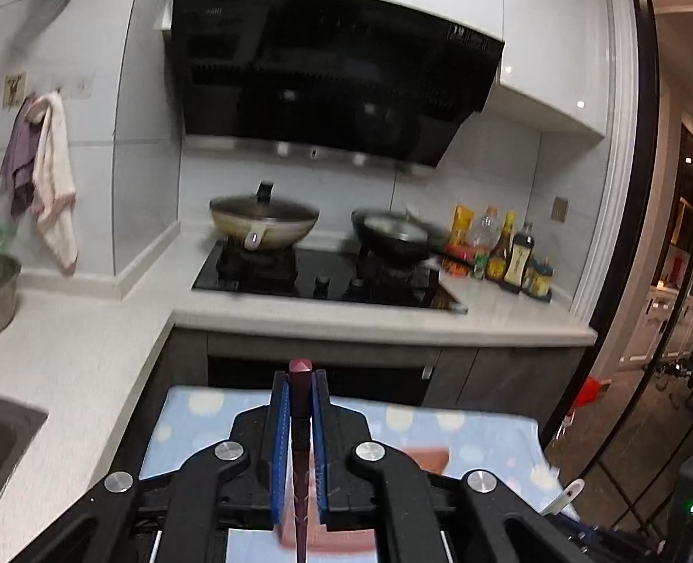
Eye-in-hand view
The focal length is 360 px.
Query: For my depth test, please say which of point (360,3) and point (587,456) is the farther object.
Result: Point (587,456) is deeper.
Query: Point (557,250) — depth, in inches?
Result: It's about 49.8 in away.
Query: Let me know the depth of point (506,72). (Unit: inches)
Result: The camera is 33.1 in from point (506,72).
Query: Given point (26,241) and point (389,288), return the one farther from the camera.
Result: I'd go with point (389,288).
Query: Find the real distance, not the image one, between point (121,363) and point (587,456). (Unit: inches)
Result: Estimated: 87.1 in.
Query: dist point (557,250) to point (360,3), in inches?
Result: 44.2 in or so.
